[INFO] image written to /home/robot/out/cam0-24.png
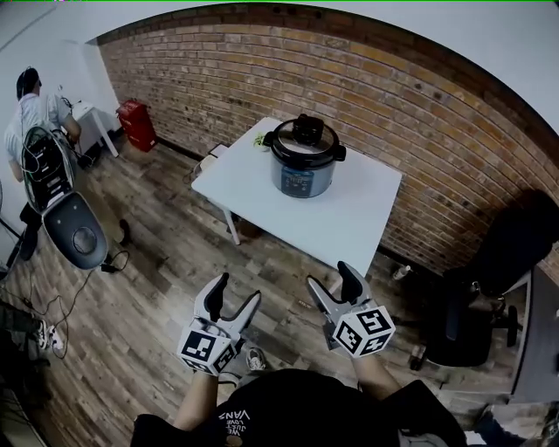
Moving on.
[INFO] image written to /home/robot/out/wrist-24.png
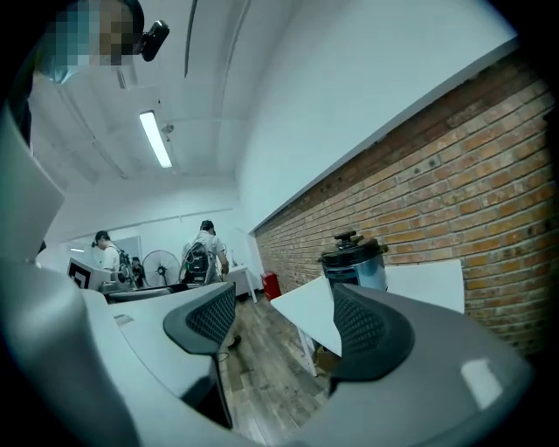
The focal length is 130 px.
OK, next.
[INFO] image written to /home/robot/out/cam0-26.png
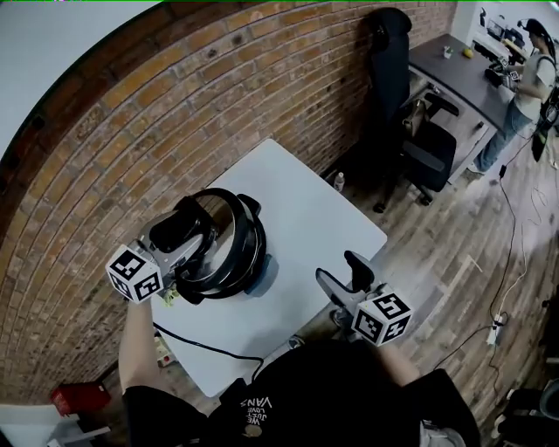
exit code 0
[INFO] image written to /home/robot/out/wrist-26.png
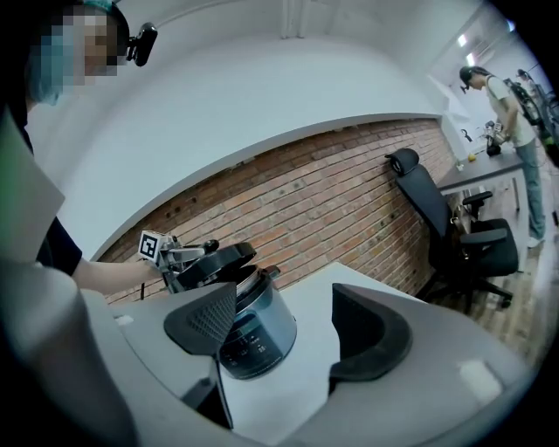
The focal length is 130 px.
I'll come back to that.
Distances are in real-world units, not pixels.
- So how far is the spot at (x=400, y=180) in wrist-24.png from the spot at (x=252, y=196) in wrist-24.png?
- Roughly 202.0 cm.
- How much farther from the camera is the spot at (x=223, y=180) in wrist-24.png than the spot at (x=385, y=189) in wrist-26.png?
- 249.1 cm.
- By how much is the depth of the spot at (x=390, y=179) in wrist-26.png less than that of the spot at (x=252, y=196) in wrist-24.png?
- 148.1 cm.
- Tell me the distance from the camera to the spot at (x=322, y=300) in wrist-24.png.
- Roughly 55.4 cm.
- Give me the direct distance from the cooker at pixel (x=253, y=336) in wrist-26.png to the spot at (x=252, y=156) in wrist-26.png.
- Roughly 70.1 cm.
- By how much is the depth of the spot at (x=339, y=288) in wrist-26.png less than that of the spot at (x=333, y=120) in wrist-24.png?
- 54.1 cm.
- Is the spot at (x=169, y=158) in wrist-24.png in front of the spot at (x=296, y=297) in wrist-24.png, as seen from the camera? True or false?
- False.
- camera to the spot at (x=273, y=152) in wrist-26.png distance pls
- Roughly 68.6 cm.
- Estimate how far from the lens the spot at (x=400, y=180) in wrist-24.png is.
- Roughly 51.4 cm.
